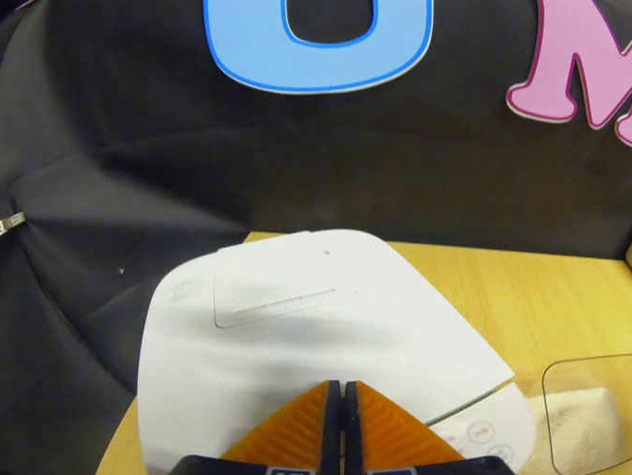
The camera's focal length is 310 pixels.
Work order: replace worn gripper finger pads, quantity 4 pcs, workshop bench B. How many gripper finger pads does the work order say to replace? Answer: The work order says to replace 4 pcs.
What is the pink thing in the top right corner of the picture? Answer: A cutout letter M
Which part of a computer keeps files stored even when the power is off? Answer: The storage drive
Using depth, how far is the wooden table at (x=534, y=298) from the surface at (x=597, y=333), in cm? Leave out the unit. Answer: 16.1
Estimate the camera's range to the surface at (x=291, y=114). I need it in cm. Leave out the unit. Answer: 38.0
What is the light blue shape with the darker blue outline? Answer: It is the lower part of a big cutout letter, curved like a U or an O.
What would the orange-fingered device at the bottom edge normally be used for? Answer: It is a gripper, used for grasping and picking up objects.
